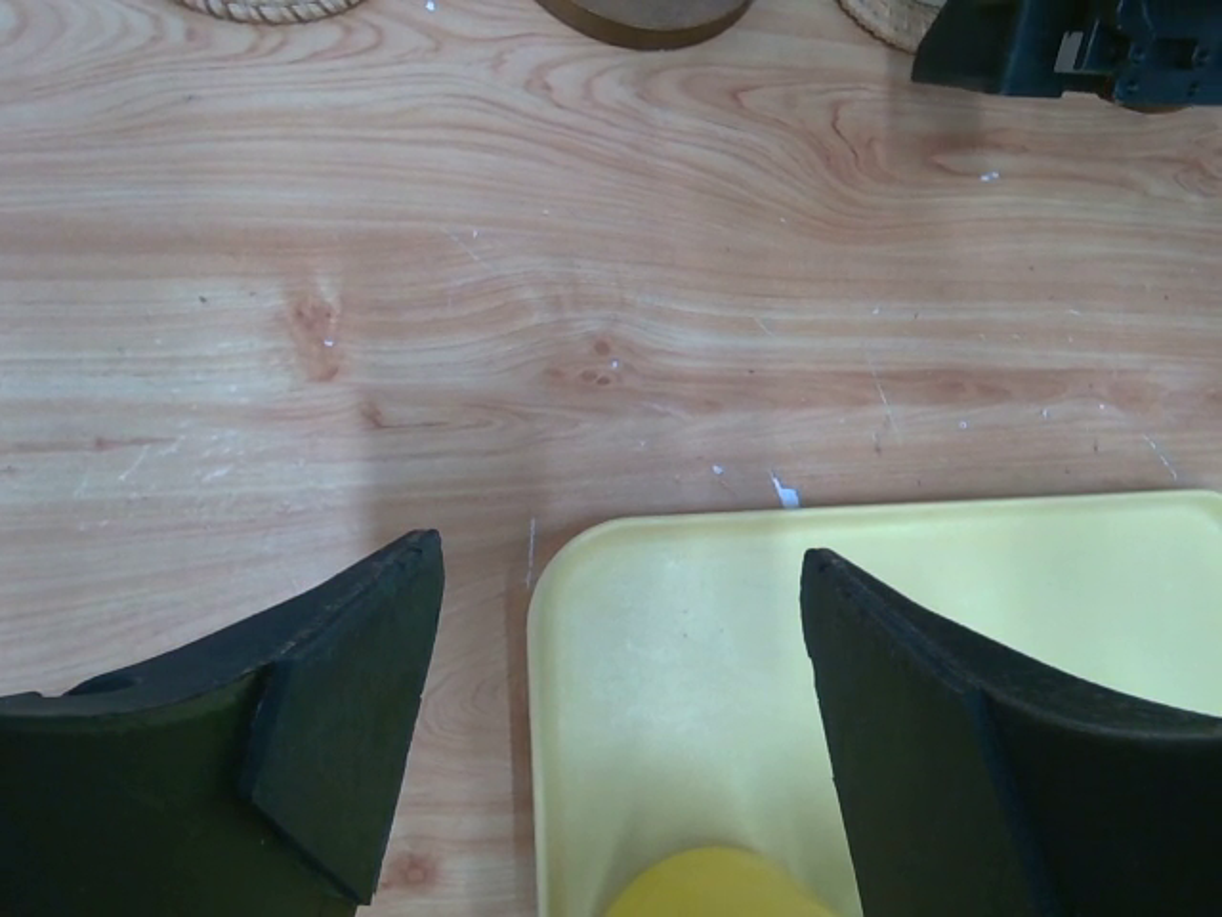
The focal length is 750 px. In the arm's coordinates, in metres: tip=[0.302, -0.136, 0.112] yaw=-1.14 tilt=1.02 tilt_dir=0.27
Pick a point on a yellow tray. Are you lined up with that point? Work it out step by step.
Yellow tray: pixel (676, 730)
Spot straight below the gripper: (553, 557)
Offset right in the image ≈ 0.046 m
Offset up in the image ≈ -0.056 m
Image right, in the arm's axes = (cos(yaw), sin(yaw)) = (cos(-1.14), sin(-1.14)) = (0.418, -0.909)
Image up, in the arm's axes = (-sin(yaw), cos(yaw)) = (0.909, 0.418)
Move = offset right × image right + offset up × image up = 0.046 × (0.418, -0.909) + (-0.056) × (0.909, 0.418) = (-0.032, -0.065) m
Goal = tip + move = (0.302, -0.136) + (-0.032, -0.065) = (0.270, -0.201) m
Distance to move = √((-0.032)² + (-0.065)²) = 0.072 m
Lined up (within 0.02 m)? 0.072 ≥ 0.02, so no
